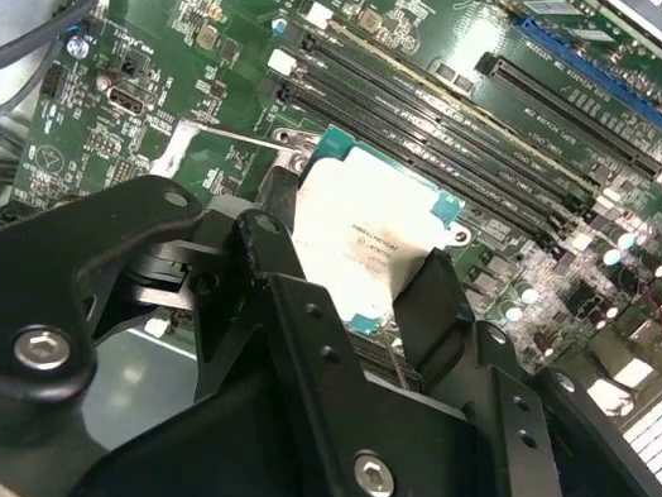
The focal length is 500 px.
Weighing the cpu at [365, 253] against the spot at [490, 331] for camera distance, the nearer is the spot at [490, 331].
